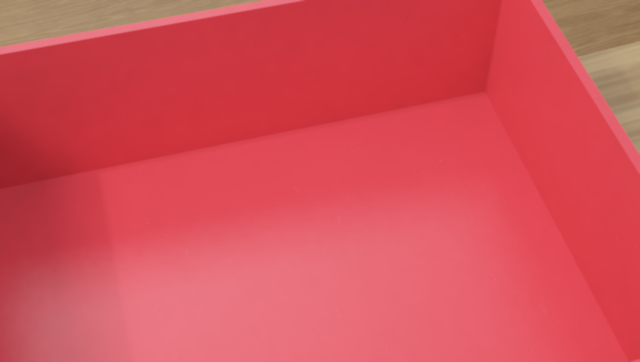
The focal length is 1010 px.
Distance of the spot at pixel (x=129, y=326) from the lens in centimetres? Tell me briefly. Depth: 40.8 cm.
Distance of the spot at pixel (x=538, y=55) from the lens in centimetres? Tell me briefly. Depth: 42.2 cm.
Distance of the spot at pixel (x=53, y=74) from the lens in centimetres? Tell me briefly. Depth: 41.2 cm.
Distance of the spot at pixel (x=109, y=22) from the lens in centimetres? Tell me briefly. Depth: 175.5 cm.
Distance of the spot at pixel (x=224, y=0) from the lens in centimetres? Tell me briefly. Depth: 179.3 cm.
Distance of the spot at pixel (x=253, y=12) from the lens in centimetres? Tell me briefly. Depth: 41.5 cm.
